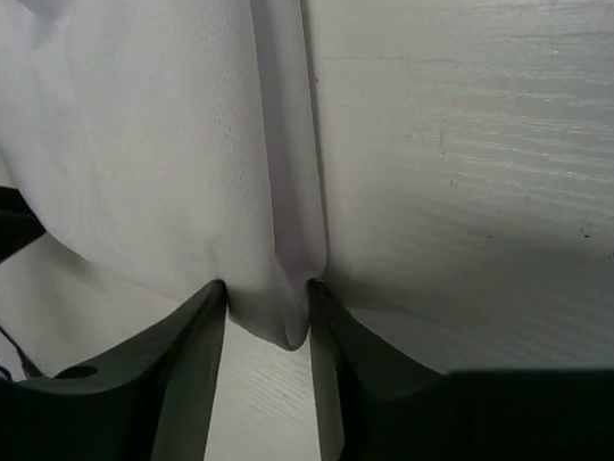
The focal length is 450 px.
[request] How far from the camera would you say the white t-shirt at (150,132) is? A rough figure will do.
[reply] ~15 cm
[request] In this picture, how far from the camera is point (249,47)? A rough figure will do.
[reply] ~11 cm
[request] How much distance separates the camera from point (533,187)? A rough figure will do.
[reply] ~9 cm
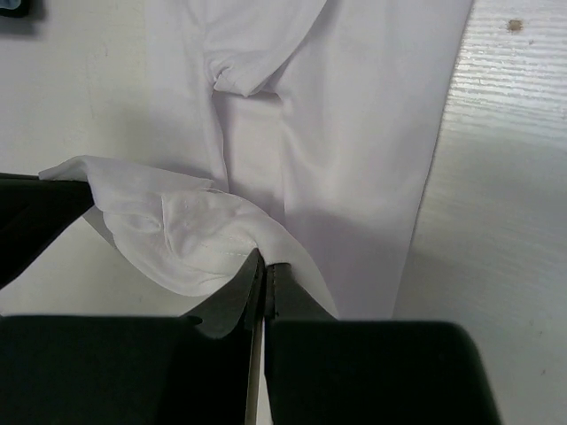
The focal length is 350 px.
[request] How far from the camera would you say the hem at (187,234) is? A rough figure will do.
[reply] ~19 cm
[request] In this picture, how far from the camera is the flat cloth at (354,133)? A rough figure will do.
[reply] ~21 cm
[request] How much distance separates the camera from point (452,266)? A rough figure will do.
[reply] ~20 cm
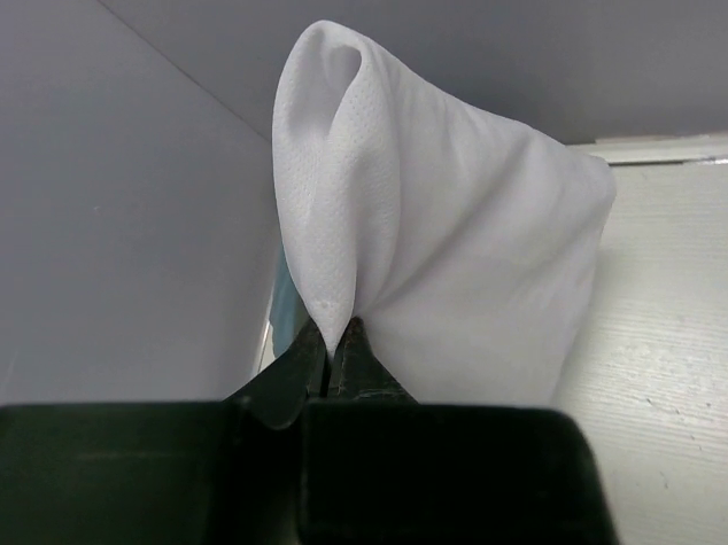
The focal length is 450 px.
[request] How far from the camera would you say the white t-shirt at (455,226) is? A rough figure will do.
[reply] ~18 cm
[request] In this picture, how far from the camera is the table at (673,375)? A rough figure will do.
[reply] ~35 cm
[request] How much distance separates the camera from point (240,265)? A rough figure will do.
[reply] ~56 cm
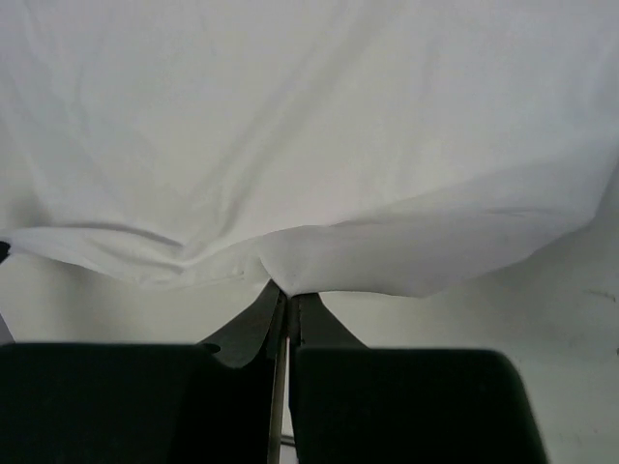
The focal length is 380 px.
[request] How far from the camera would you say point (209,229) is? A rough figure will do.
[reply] ~34 cm
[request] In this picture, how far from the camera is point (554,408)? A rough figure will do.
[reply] ~24 cm
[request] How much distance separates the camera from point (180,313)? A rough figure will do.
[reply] ~40 cm
